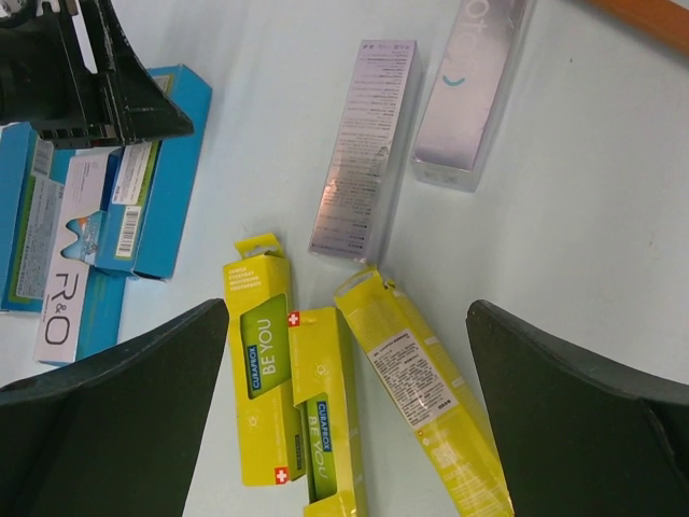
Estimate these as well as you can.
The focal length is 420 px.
Distance from the jaw tips to the blue carton located at 142,231 along the approach axis?
15.5cm in the pointing direction.
Is the blue carton located at 142,231 on the left or right of the gripper as seen in the photo?
Left!
